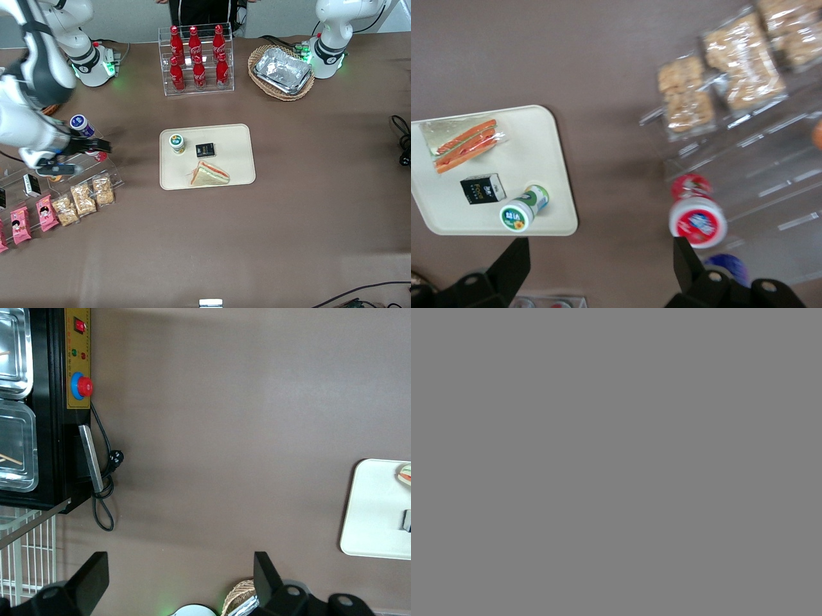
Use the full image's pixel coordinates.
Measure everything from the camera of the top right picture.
How far is the gum at pixel [523, 208] from me, looking through this camera?
[A] 2.8 inches
[B] 9.0 inches
[C] 5.0 inches
[D] 16.0 inches
Answer:
D
Depth to pixel [625, 118], please.
[A] 30.8 inches
[B] 16.2 inches
[C] 58.5 inches
Answer:
B
Please tell me whether pixel [482, 43] or pixel [466, 268] is farther from the camera.
[A] pixel [466, 268]
[B] pixel [482, 43]
Answer:
A
How far off is pixel [596, 116] from the gum at pixel [523, 208]?
[A] 7.6 inches
[B] 4.5 inches
Answer:
A
what depth is the tray at pixel [549, 166] at
[A] 18.4 inches
[B] 38.6 inches
Answer:
A
How far is pixel [540, 144] from me, looking through this camera?
[A] 9.8 inches
[B] 32.7 inches
[C] 59.7 inches
[D] 17.9 inches
Answer:
D
camera to pixel [667, 146] distance pls
[A] 16.2 inches
[B] 22.8 inches
Answer:
A
